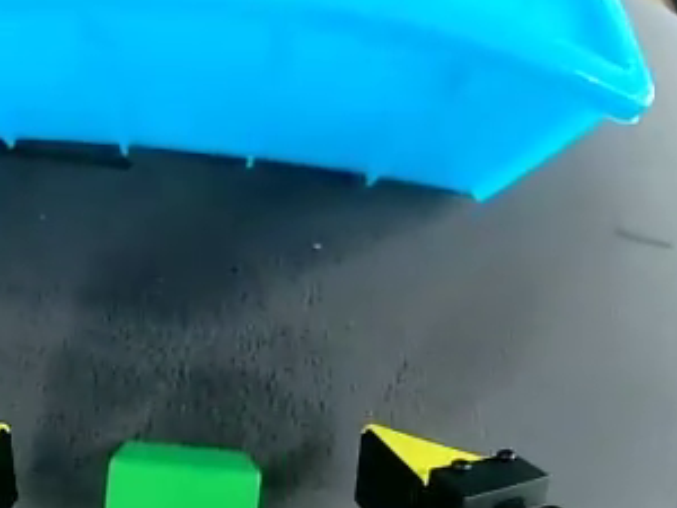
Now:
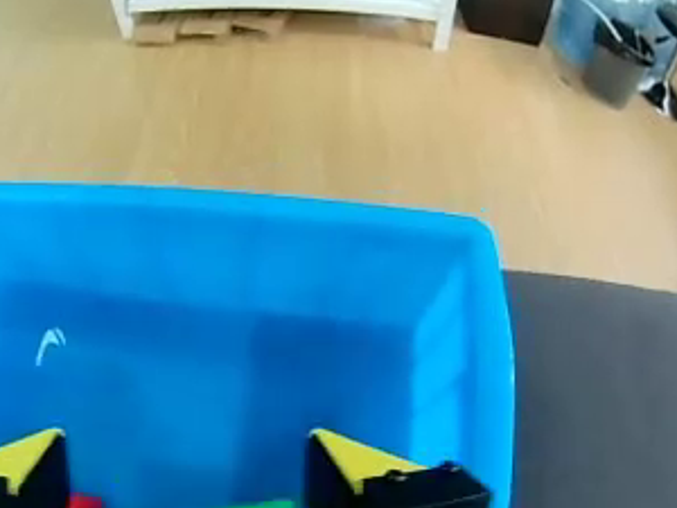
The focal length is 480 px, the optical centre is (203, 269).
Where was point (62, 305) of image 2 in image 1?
out of view
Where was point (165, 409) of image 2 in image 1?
out of view
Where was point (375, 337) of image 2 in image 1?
out of view
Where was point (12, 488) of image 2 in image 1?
on the gripper
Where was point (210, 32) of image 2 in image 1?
out of view
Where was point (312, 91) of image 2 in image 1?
out of view
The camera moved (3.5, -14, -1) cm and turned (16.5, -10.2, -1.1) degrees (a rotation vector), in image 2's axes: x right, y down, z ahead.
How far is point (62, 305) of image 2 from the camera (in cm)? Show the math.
Match in image 1: out of view, so can't triangulate
Estimated depth: about 22.0 cm
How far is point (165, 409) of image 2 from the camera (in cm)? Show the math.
Match in image 1: out of view, so can't triangulate
Estimated depth: about 19.2 cm
